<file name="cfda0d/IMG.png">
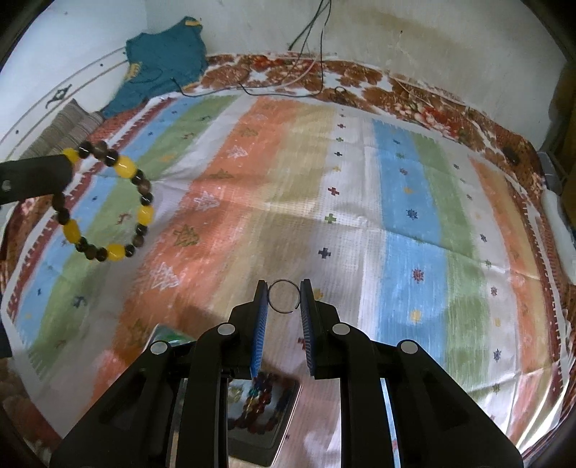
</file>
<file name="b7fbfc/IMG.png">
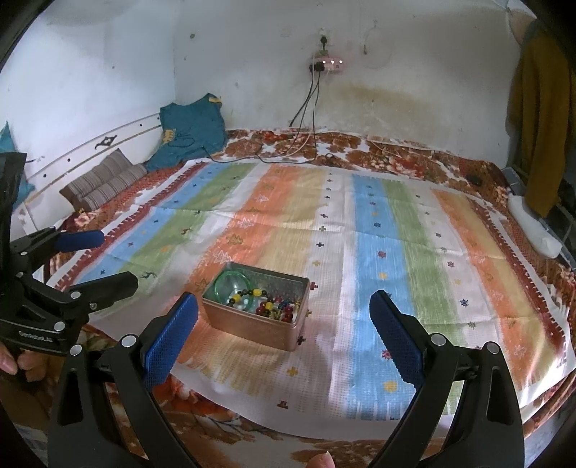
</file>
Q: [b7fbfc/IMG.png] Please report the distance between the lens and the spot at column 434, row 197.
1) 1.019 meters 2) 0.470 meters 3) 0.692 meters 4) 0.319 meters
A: 3) 0.692 meters
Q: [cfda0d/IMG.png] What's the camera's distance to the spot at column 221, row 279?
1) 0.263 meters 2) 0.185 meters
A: 1) 0.263 meters
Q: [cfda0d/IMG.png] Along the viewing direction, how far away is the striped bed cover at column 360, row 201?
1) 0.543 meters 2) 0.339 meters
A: 2) 0.339 meters
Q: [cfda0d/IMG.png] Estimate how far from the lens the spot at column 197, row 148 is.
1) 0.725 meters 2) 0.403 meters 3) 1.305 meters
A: 2) 0.403 meters
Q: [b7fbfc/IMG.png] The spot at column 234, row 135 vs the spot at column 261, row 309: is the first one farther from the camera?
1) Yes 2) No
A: 1) Yes
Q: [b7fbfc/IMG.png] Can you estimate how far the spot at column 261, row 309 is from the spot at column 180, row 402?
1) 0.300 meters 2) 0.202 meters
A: 2) 0.202 meters
